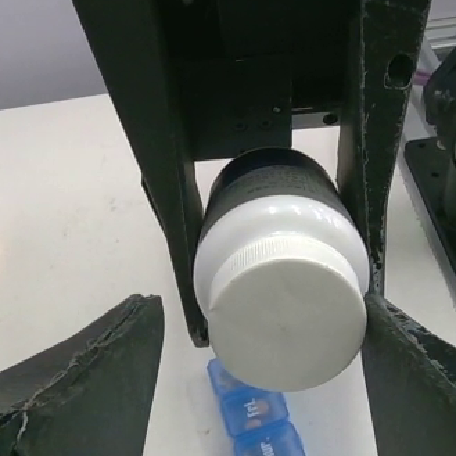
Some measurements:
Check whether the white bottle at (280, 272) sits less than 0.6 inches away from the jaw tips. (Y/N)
N
